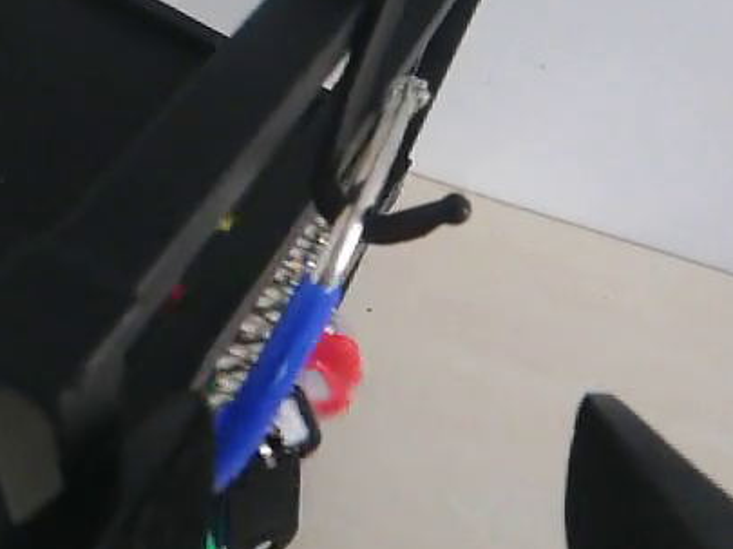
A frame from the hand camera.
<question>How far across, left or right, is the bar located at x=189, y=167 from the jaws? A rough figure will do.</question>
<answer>2 centimetres to the left.</answer>
